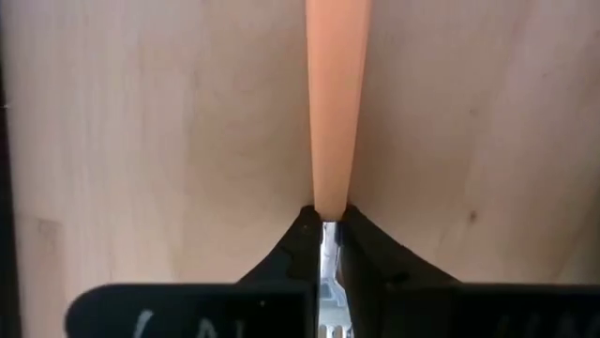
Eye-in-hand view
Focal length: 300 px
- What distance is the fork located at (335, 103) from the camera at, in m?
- 0.082 m.
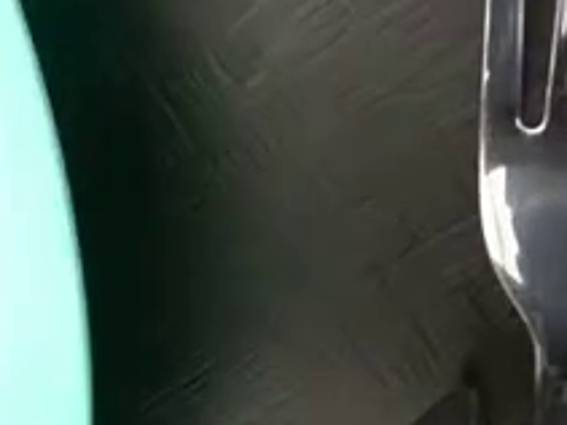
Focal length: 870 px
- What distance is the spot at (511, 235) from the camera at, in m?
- 0.090 m.
